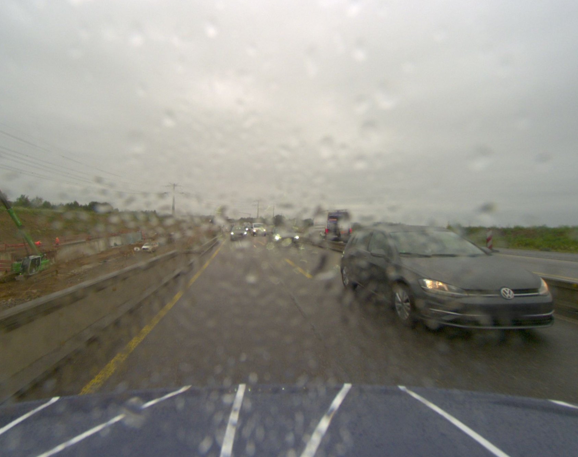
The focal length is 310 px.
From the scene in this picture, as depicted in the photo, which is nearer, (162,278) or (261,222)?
(162,278)

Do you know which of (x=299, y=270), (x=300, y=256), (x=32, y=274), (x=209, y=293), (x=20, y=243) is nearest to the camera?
(x=209, y=293)

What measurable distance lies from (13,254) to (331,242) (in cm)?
4313

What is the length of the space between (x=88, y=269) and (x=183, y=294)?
3824cm

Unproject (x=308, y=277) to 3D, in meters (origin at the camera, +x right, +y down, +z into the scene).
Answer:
(0.53, 1.51, 9.85)

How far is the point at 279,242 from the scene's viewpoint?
21826 mm

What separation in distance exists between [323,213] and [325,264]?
1219 cm

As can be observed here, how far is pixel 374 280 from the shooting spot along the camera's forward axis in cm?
564

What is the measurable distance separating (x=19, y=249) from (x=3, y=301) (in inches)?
857

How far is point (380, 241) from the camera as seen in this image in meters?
6.63

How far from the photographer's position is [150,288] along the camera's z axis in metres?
6.63

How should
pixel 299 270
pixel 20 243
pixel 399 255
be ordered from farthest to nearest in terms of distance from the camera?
pixel 20 243 → pixel 299 270 → pixel 399 255

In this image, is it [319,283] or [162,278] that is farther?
[319,283]

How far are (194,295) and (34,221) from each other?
62.5 m

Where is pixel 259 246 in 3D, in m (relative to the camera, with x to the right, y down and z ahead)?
(-2.34, 1.36, 23.15)

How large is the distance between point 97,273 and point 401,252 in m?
36.5

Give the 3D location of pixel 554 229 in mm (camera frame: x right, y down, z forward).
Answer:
(18762, 65, 25653)

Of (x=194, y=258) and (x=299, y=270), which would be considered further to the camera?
(x=194, y=258)

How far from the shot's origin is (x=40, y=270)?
30.4 m

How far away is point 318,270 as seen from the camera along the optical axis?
1123 centimetres

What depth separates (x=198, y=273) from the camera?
34.8ft

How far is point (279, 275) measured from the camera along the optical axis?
1040 cm

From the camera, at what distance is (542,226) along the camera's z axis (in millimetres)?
27087
